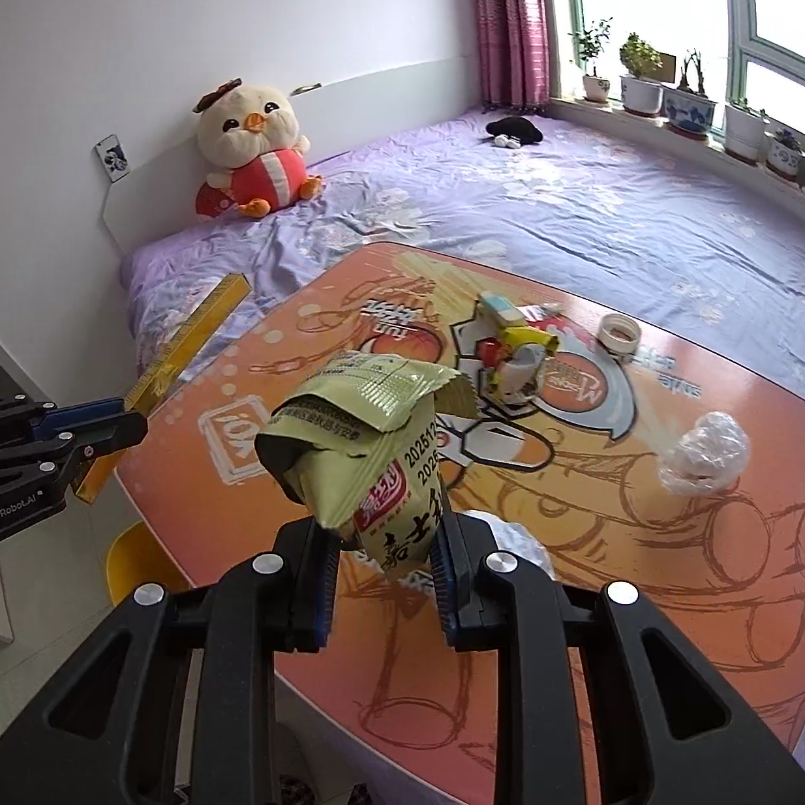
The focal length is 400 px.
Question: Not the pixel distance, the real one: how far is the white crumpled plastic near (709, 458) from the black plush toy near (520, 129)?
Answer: About 61.1 inches.

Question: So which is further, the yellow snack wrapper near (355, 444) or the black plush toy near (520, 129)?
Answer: The black plush toy.

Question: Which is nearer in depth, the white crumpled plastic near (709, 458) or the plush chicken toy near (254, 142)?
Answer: The white crumpled plastic.

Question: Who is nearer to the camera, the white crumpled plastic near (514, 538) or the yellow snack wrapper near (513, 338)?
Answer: The white crumpled plastic.

